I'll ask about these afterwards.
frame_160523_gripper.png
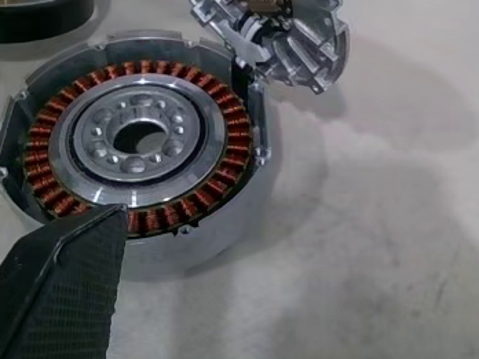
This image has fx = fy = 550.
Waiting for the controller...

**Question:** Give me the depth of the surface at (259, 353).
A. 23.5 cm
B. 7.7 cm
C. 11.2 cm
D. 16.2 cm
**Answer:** D. 16.2 cm

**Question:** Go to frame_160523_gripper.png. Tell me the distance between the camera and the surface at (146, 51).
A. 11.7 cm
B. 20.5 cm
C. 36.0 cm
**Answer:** B. 20.5 cm

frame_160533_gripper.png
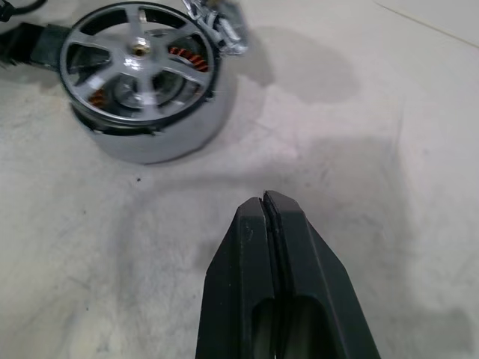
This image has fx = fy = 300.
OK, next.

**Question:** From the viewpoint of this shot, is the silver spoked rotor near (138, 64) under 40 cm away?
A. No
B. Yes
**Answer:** B. Yes

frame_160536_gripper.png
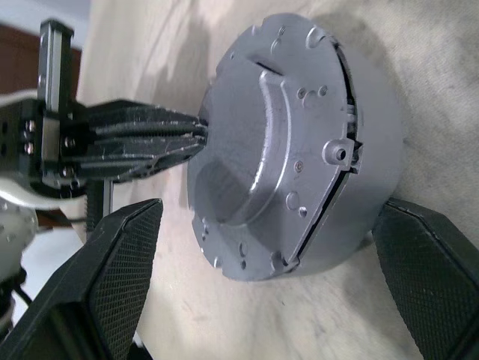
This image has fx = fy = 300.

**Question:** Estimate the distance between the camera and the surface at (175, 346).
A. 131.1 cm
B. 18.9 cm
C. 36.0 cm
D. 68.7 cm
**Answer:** B. 18.9 cm

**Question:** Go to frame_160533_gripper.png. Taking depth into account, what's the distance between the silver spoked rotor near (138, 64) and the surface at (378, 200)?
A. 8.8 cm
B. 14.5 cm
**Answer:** B. 14.5 cm

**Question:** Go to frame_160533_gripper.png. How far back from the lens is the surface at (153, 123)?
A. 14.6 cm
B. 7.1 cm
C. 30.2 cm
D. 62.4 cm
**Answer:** A. 14.6 cm

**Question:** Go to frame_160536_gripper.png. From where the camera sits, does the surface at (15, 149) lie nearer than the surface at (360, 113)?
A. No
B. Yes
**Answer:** A. No

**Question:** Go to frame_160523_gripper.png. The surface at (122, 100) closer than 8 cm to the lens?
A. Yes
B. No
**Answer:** B. No

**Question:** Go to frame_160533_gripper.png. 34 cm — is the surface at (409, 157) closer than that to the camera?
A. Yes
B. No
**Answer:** A. Yes

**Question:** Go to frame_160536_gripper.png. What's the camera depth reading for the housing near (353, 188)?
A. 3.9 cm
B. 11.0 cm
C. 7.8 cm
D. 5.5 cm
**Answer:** C. 7.8 cm

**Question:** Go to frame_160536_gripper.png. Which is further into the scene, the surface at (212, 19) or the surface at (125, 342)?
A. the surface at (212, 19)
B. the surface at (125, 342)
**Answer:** A. the surface at (212, 19)

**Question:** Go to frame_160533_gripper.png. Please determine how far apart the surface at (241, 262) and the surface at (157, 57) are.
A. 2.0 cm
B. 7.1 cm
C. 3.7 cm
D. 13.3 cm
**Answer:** D. 13.3 cm

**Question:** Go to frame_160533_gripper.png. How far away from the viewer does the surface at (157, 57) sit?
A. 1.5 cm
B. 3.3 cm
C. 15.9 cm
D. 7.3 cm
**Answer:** C. 15.9 cm

